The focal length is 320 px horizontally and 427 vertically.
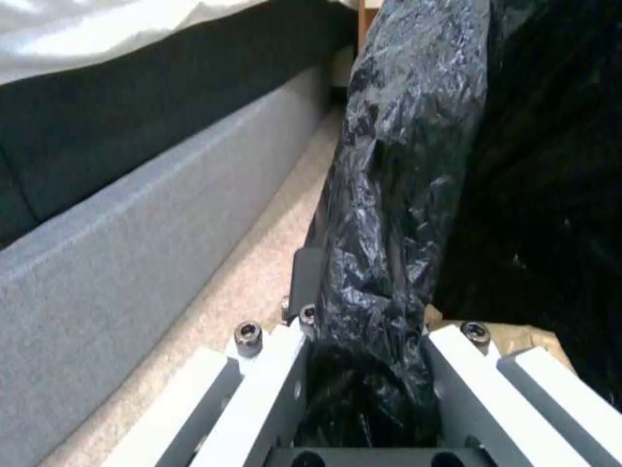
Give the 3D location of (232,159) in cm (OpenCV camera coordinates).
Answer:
(-14.2, -10.0, 55.6)

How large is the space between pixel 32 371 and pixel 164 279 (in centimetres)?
16.1

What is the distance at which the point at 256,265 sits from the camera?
1.891ft

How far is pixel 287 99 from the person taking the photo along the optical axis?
2.357 feet

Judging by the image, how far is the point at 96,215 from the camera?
36.0 cm

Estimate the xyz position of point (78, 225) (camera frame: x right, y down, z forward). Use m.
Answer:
(-0.258, -0.008, 0.346)

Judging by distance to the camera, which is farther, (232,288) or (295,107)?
(295,107)

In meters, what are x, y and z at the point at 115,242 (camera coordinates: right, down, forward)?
(-0.239, 0.006, 0.379)

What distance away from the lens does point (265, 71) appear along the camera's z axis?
60.8 cm

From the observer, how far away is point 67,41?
0.283 m

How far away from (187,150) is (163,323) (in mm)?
195

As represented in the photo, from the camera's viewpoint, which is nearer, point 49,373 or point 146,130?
point 49,373

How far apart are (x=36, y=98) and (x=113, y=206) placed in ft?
0.354

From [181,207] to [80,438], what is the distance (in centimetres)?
24.5

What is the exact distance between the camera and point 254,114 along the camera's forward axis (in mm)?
600

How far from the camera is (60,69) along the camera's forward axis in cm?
29.5

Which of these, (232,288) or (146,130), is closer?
(146,130)

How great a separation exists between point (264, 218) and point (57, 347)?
39.6cm

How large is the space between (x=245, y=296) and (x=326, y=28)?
20.24 inches

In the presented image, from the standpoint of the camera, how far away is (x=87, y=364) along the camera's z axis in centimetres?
37.5

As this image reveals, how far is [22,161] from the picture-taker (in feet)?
0.984

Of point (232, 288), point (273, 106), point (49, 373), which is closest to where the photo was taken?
point (49, 373)

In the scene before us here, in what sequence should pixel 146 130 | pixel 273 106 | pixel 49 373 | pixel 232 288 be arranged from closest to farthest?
pixel 49 373, pixel 146 130, pixel 232 288, pixel 273 106
